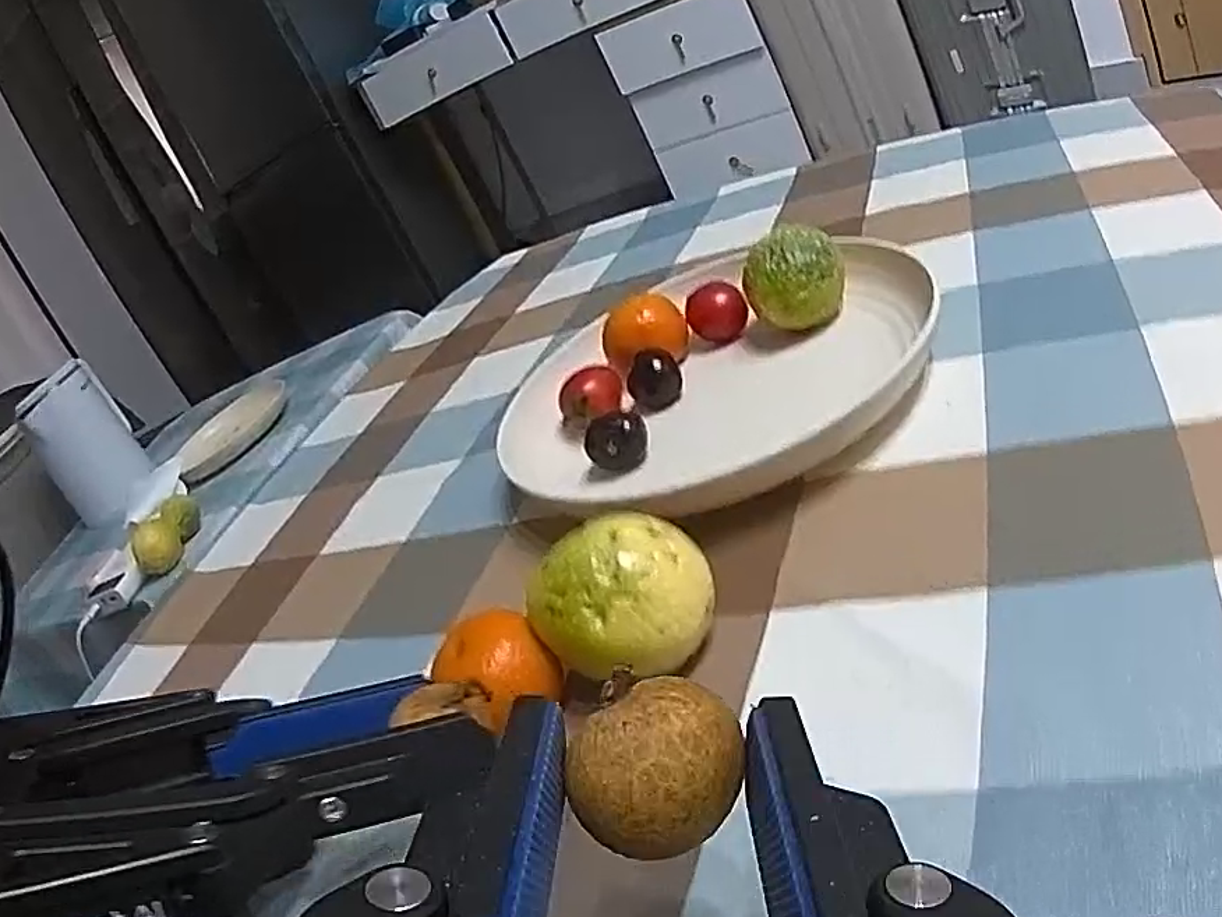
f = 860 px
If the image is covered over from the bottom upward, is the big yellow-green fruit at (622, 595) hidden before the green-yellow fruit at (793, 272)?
yes

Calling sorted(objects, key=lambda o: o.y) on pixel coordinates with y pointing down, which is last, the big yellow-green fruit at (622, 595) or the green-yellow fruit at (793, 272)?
the big yellow-green fruit

